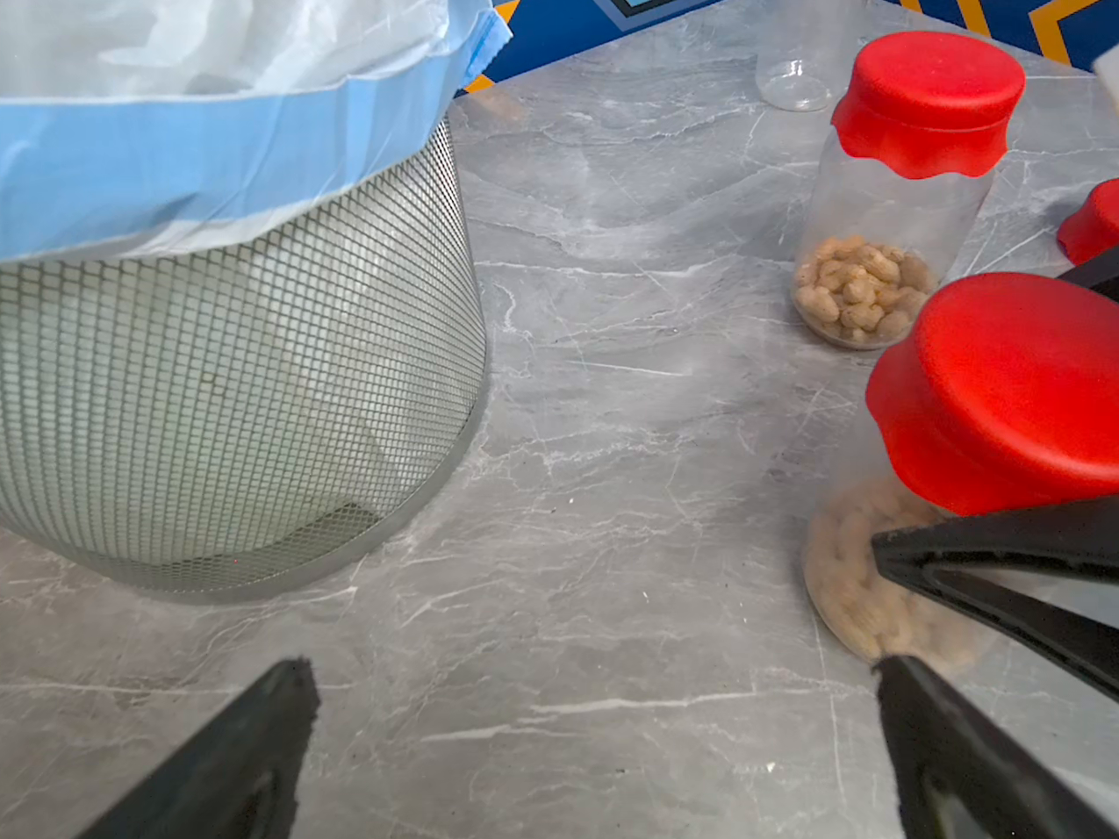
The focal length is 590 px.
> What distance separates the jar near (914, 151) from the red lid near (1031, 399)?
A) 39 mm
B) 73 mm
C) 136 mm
C)
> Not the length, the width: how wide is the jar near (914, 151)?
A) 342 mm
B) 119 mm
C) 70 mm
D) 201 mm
C)
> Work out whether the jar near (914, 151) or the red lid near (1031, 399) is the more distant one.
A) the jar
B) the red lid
A)
